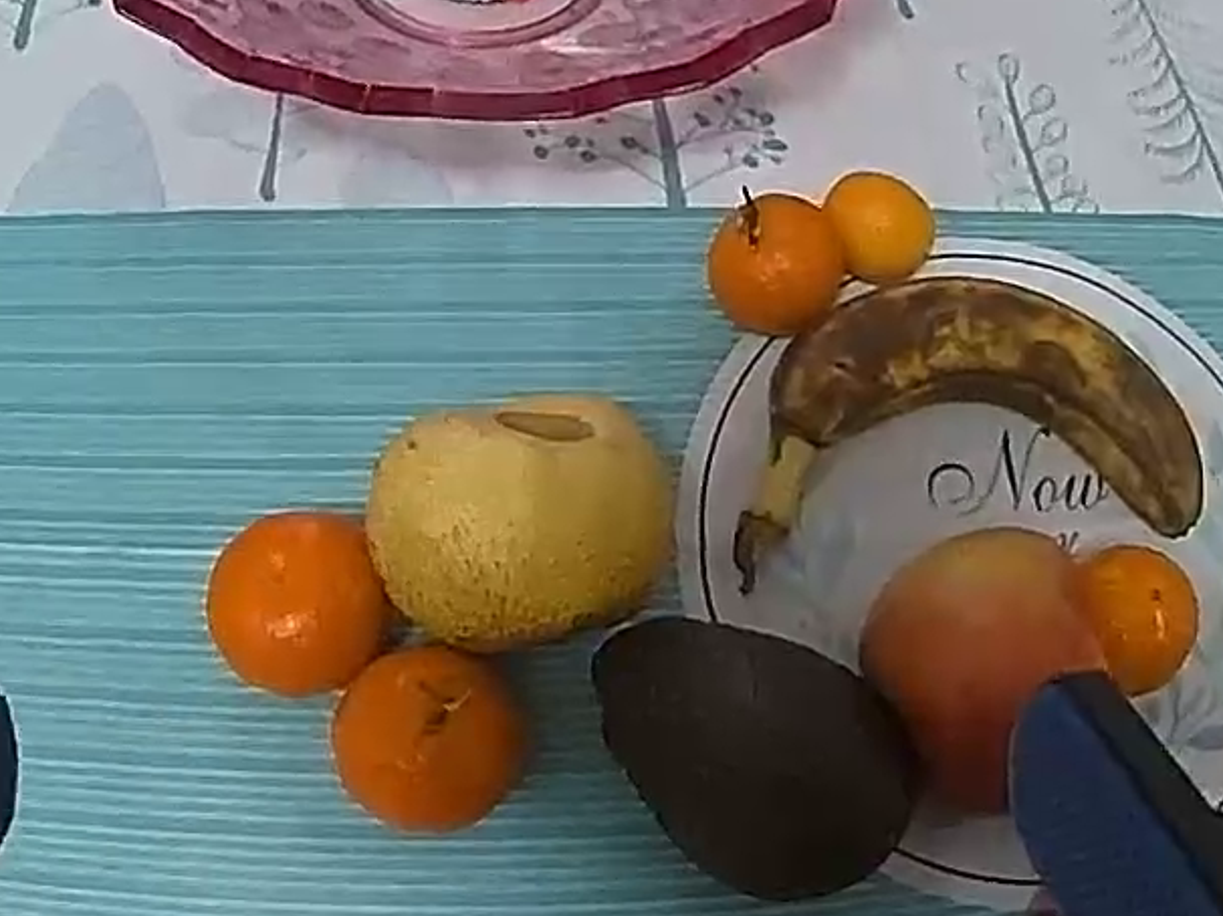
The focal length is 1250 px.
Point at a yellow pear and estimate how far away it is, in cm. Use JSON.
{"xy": [523, 521], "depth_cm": 26.3}
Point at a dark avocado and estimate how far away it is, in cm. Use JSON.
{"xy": [782, 777], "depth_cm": 24.9}
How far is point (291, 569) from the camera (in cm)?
28.6
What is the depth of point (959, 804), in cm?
25.9
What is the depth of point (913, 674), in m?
0.259
